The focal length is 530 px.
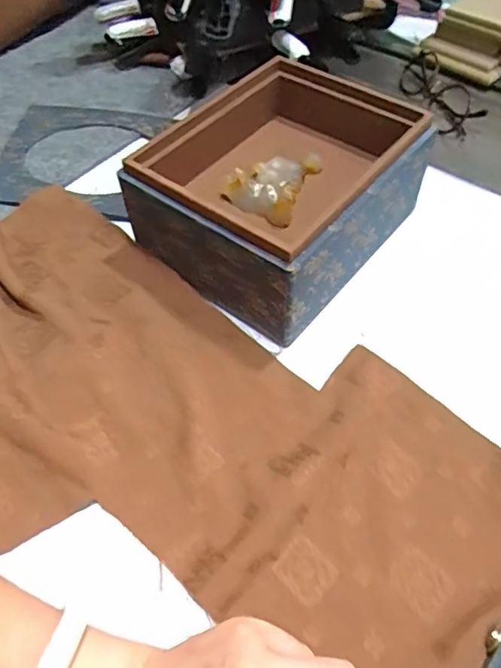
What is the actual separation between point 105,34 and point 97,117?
0.127 meters

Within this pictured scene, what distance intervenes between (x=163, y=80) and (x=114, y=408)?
44.1 centimetres

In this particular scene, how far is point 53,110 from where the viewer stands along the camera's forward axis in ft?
1.914

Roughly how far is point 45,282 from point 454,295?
0.346 metres

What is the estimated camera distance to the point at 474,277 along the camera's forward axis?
0.468m

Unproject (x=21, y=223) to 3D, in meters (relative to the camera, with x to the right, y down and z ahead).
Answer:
(-0.209, -0.101, 0.481)

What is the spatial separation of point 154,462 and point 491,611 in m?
0.222

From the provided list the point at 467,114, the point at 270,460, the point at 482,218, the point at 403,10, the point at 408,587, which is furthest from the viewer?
the point at 403,10

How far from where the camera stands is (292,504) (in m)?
0.338

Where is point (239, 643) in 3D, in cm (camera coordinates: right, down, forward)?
(-0.5, 13.7, 23.3)

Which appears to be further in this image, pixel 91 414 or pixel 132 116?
pixel 132 116

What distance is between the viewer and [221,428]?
1.237ft

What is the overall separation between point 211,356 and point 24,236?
204mm

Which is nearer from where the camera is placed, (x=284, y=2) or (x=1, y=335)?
(x=1, y=335)

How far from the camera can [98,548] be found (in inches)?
13.29

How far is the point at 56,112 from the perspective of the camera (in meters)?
0.582

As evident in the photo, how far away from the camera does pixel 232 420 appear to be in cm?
38.2

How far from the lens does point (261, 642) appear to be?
0.235 meters

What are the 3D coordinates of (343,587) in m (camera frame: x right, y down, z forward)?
(0.054, 0.148, 0.307)

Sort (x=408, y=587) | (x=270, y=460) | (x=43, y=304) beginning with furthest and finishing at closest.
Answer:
(x=43, y=304), (x=270, y=460), (x=408, y=587)

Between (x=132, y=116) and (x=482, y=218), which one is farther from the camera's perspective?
(x=132, y=116)

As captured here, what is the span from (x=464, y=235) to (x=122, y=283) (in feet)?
1.024

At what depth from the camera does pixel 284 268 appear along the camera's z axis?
13.95 inches
